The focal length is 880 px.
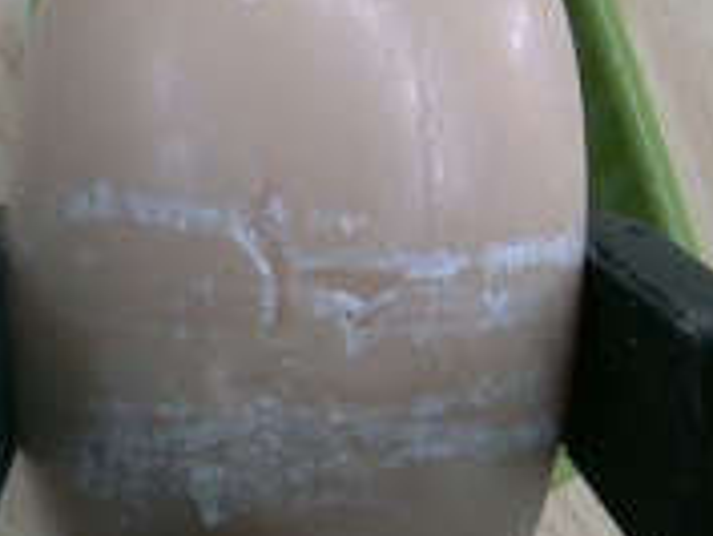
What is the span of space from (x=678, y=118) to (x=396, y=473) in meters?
0.159

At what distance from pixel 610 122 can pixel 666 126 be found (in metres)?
0.052

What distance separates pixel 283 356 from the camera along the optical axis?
0.074 meters

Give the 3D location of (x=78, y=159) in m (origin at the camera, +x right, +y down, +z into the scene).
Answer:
(-0.024, -0.009, 0.072)

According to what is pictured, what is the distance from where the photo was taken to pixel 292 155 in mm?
71

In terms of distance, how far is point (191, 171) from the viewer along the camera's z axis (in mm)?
70

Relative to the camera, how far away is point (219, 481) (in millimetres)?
76

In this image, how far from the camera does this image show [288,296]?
0.237 feet

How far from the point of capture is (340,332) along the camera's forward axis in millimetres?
74

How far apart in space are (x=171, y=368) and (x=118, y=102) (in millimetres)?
23

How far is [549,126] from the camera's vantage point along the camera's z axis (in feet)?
0.262

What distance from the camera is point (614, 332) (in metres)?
0.087

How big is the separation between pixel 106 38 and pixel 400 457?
0.145 feet

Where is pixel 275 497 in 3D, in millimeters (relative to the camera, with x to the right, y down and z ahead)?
(-7, 20, 77)

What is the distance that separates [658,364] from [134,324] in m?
0.046

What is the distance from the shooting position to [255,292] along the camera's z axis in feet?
0.236

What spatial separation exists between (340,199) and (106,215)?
20 mm

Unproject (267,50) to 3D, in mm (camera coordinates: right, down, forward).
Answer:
(-7, -18, 70)
